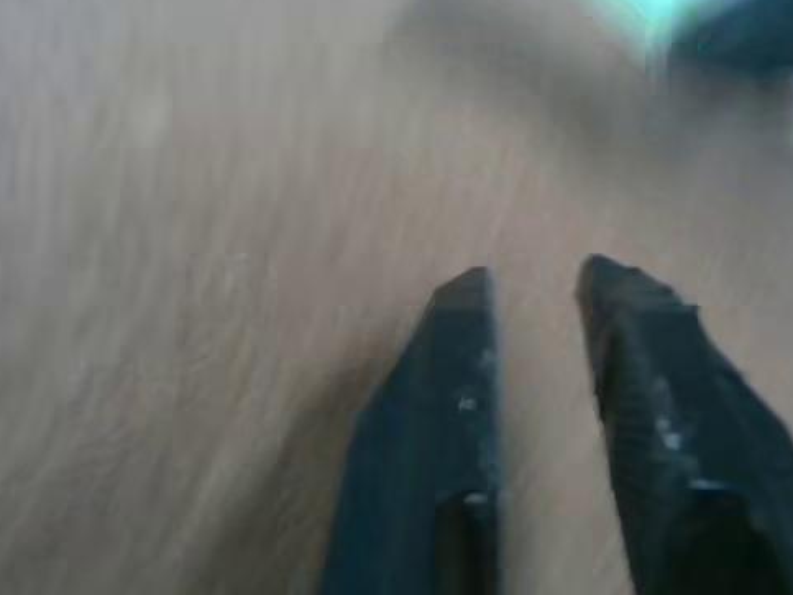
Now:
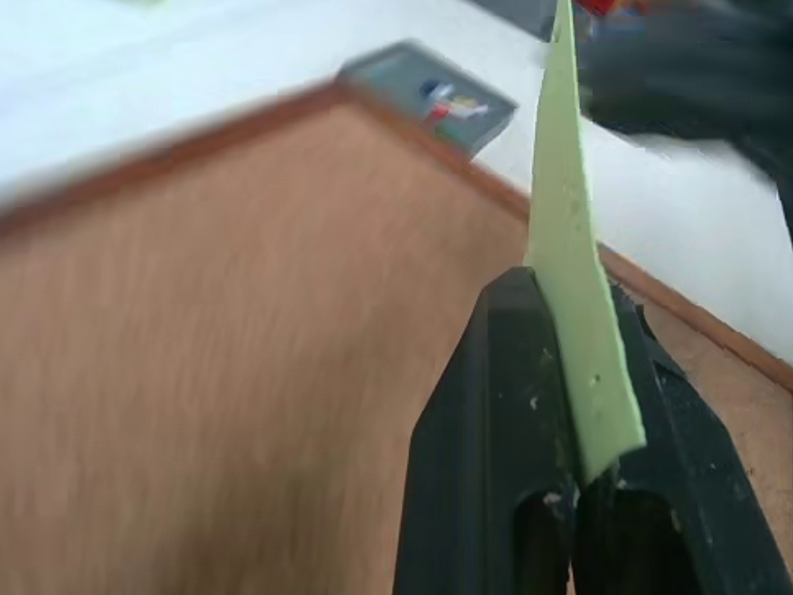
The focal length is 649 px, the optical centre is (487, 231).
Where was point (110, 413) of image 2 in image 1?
[205, 77]
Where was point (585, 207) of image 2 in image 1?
moved
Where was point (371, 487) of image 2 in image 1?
[470, 200]
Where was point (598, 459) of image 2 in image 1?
on the gripper
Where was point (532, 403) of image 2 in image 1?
on the gripper
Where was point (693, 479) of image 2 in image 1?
on the gripper
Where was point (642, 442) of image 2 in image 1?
on the gripper
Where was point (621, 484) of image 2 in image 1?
on the gripper
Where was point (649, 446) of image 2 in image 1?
on the gripper
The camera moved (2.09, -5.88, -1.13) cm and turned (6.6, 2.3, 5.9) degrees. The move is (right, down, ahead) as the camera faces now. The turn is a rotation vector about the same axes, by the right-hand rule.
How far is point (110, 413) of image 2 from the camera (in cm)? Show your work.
In image 1: (205, 77)
Lens distortion: small
Corrected for the turn = (205, 77) rotated by (-6.6, -2.3, -5.9) degrees = (168, 183)
Shift in y = 183 - 413 = -230 px
Pixels from centre = 183 - 231 = -48 px
Depth = (focal length · move down - pixels from centre · move ahead) / shift = (649 · (-5.88) - (-48) · (-1.13)) / (-230) = (-3816.12 - 54.24) / (-230) = -3870.36 / (-230) = 16.8 cm
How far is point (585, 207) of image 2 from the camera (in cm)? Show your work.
In image 1: it moved, so can't triangulate
Estimated depth ≈ 7.9 cm
